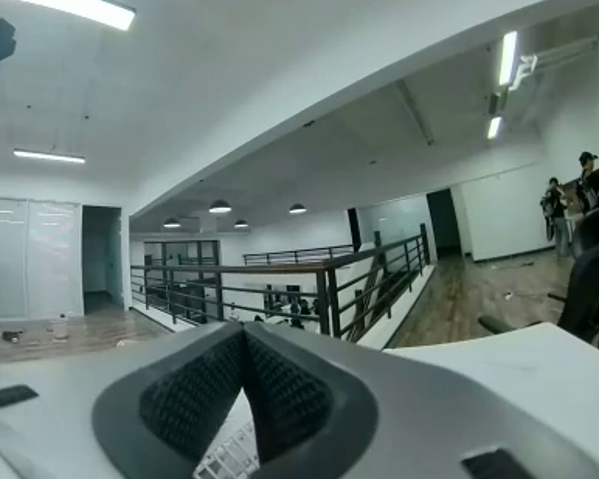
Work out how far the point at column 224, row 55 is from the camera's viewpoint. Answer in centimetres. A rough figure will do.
206

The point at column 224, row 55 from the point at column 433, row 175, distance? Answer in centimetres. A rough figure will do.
517

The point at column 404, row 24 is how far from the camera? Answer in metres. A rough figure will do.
1.07

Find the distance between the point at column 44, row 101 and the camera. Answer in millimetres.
1782

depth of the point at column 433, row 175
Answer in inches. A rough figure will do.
207

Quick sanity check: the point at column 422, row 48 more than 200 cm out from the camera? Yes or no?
No.

